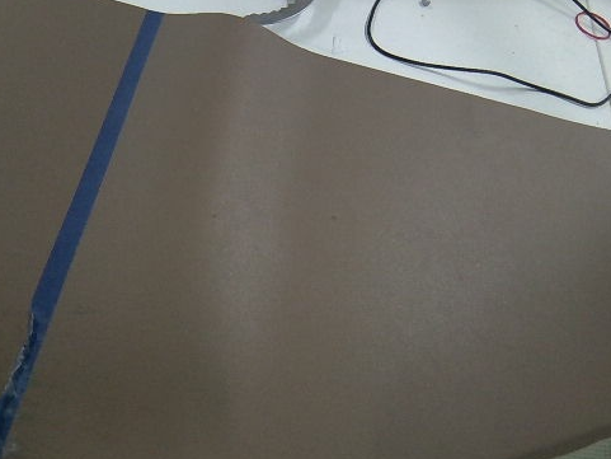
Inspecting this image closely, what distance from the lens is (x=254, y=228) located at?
28.7 cm

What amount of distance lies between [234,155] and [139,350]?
0.376 ft

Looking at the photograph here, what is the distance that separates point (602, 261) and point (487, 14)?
37.6 cm

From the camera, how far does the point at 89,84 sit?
0.308 metres

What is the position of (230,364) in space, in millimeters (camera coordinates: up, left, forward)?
(-57, 32, 250)

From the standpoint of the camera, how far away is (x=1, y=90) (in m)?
0.291

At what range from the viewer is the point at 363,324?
27.6 cm

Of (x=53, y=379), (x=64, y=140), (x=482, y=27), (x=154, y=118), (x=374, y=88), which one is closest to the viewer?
(x=53, y=379)

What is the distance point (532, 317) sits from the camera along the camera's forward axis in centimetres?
30.3

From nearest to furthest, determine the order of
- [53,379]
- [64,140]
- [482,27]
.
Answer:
[53,379]
[64,140]
[482,27]

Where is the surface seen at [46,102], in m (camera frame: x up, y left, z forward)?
(0.065, 0.132, 0.295)

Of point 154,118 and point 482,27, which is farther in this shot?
point 482,27

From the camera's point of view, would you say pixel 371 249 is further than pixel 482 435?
Yes

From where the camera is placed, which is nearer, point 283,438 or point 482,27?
point 283,438

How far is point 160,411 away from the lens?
232mm

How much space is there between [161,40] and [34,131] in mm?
95

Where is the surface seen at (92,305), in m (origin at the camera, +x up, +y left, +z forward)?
(-0.032, 0.091, 0.247)

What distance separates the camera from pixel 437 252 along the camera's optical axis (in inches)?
12.15

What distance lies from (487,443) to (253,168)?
170mm

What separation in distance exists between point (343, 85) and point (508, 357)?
178 millimetres

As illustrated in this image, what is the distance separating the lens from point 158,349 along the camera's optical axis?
0.245 meters

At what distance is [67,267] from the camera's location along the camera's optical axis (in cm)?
25.3

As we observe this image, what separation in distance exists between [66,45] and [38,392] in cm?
19.1
